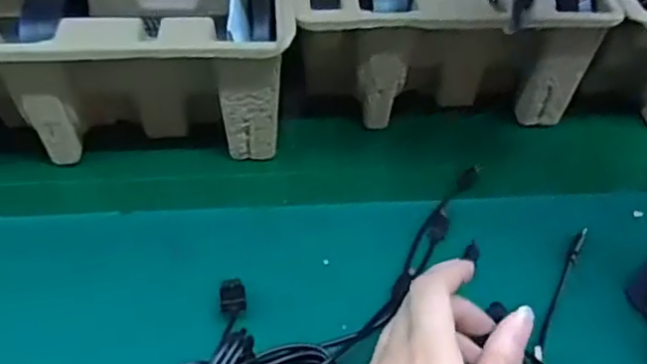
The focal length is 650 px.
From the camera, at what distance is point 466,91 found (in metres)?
0.511

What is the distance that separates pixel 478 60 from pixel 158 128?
247 millimetres

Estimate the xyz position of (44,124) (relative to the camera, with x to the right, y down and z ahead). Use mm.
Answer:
(-184, -38, 435)

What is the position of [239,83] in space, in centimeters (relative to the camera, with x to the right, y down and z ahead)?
(-5.4, -6.4, 42.2)

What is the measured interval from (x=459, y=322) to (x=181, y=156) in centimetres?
26.8

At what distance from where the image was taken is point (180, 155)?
1.669ft

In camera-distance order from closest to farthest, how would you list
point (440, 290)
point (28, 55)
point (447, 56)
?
1. point (440, 290)
2. point (28, 55)
3. point (447, 56)

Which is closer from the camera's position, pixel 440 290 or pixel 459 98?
pixel 440 290

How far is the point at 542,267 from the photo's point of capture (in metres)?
0.414

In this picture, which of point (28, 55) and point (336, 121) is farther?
point (336, 121)

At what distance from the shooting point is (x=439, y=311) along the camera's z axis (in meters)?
0.284

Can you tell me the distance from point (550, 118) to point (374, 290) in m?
0.217

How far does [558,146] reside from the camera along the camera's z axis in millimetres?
524

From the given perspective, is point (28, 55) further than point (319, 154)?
No

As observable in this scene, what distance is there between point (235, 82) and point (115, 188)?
141 mm

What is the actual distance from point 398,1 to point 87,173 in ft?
0.846

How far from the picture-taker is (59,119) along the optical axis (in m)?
0.435

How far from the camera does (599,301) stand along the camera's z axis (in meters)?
0.406

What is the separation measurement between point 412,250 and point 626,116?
0.767 ft

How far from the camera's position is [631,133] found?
0.517m

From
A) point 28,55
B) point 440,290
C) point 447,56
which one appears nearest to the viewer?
point 440,290

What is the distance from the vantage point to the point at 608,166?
0.530 metres

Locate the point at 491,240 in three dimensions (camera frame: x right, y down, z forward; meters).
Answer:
(0.110, 0.038, 0.422)
